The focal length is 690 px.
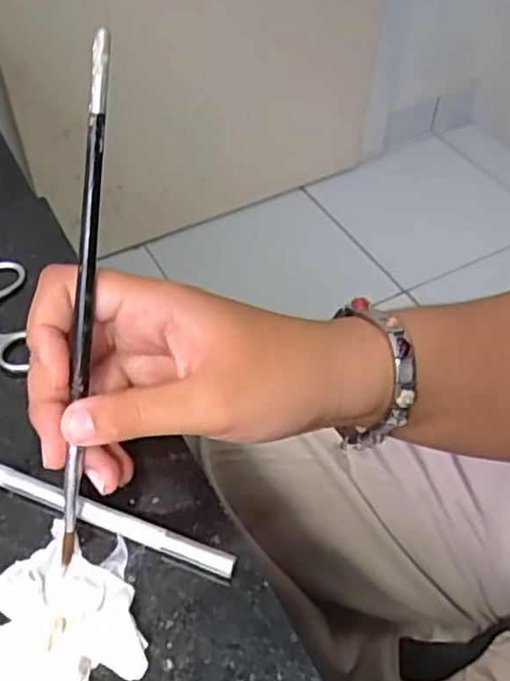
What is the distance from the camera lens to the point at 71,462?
246mm

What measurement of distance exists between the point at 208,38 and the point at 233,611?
1.35m

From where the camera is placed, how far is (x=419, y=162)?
1656 millimetres

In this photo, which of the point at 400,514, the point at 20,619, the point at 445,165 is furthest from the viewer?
the point at 445,165

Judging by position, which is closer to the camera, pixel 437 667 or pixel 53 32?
pixel 437 667

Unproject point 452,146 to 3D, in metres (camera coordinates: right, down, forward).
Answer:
(0.476, -0.476, 1.700)

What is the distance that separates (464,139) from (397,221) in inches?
12.75

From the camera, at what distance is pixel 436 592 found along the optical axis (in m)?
0.41

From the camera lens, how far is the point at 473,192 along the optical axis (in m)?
1.58

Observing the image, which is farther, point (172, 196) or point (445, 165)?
point (445, 165)

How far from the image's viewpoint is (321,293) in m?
1.46

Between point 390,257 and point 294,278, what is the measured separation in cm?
20.2

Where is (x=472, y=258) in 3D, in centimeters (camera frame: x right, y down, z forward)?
(45.5, -17.6, 148.9)

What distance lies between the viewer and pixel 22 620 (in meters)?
0.23

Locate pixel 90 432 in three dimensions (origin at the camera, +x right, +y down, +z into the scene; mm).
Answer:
(-57, 32, 236)

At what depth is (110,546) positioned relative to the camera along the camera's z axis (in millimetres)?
260

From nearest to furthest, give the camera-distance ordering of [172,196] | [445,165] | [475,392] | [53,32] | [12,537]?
[12,537]
[475,392]
[53,32]
[172,196]
[445,165]

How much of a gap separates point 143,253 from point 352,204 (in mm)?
477

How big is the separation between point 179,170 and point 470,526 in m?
1.17

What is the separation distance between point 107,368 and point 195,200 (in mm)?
1294

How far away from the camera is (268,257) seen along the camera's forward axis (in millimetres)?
1472

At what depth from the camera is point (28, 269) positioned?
0.35 m
